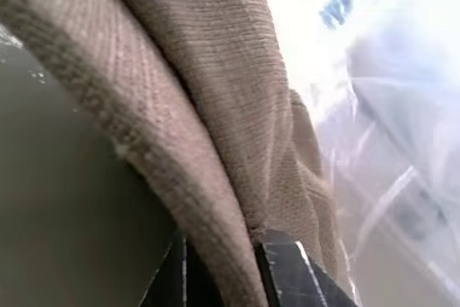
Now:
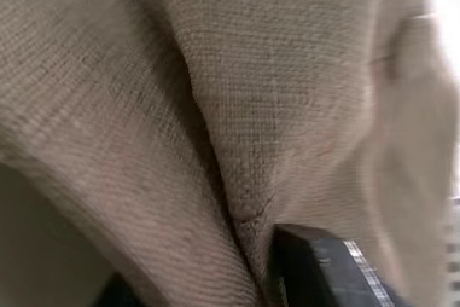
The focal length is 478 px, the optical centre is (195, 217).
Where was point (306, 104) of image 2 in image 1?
moved
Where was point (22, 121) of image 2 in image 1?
moved
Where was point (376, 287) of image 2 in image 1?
on the gripper
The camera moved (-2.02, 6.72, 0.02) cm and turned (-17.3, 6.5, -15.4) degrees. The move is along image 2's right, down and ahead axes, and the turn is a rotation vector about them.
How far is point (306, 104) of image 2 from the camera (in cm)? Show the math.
Same point in image 1: it moved, so can't triangulate
Estimated depth ≈ 8.7 cm
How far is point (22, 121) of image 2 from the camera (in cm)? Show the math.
Same point in image 1: it moved, so can't triangulate
Estimated depth ≈ 6.8 cm
